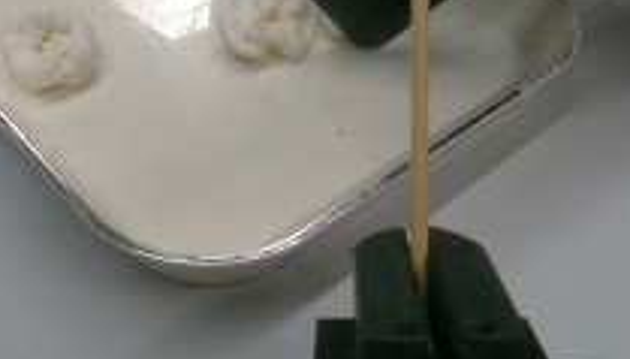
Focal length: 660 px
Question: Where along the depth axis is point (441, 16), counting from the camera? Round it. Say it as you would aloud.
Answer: twenty-one centimetres

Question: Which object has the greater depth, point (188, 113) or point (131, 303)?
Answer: point (188, 113)

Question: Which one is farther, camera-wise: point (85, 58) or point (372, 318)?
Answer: point (85, 58)

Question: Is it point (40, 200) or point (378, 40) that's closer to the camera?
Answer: point (40, 200)

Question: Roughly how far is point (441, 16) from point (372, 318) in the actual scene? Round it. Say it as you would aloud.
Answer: sixteen centimetres

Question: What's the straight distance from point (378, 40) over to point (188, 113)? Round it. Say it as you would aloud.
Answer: six centimetres

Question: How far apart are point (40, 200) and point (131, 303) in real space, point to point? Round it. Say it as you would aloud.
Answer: three centimetres

